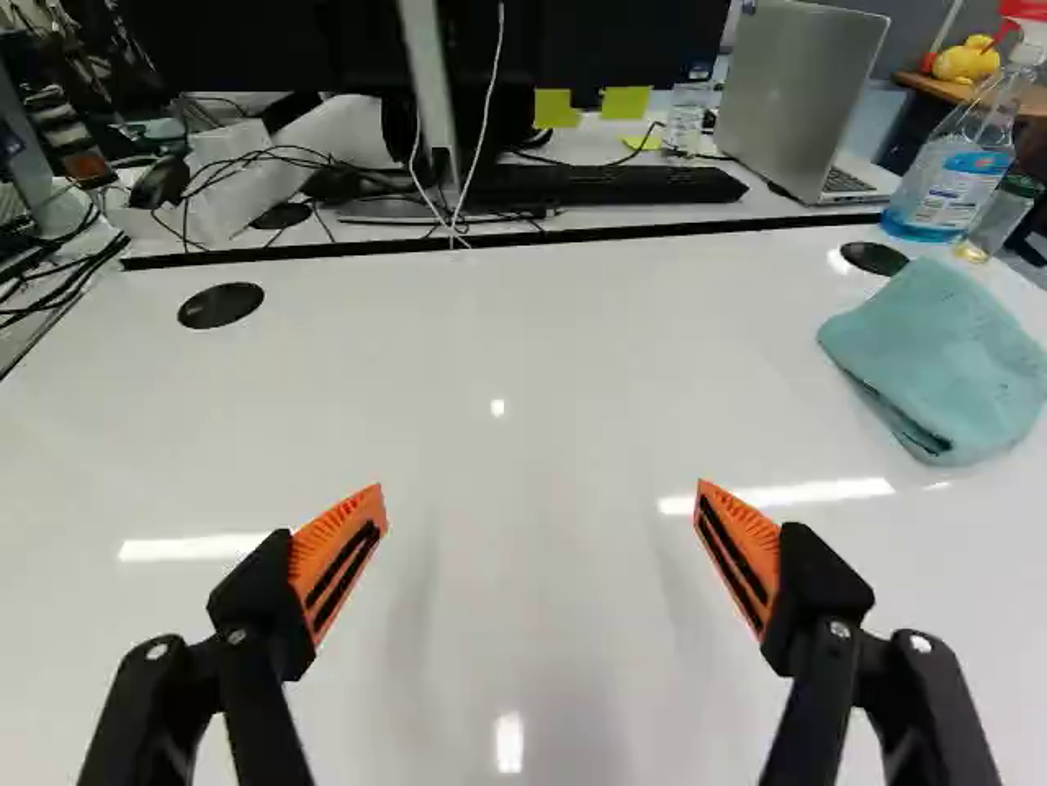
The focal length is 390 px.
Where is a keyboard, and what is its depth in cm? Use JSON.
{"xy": [503, 184], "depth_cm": 58.8}
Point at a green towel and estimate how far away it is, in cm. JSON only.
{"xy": [939, 359], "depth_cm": 32.6}
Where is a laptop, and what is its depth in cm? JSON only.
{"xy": [805, 56], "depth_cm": 54.6}
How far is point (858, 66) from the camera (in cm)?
47.7
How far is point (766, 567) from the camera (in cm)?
12.3
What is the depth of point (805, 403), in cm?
35.1
